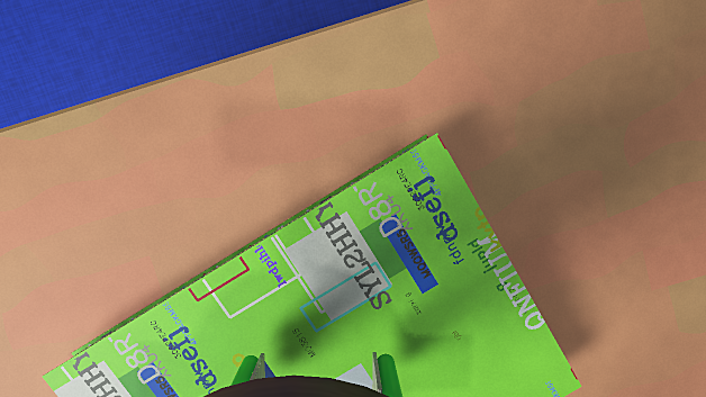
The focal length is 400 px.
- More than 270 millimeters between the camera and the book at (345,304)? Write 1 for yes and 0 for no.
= 0
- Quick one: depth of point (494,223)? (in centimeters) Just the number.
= 17.6
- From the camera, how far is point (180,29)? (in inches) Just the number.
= 36.0
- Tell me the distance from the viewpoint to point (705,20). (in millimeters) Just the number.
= 168
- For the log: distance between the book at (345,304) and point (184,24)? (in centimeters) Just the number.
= 95.3
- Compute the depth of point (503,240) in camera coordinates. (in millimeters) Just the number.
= 177
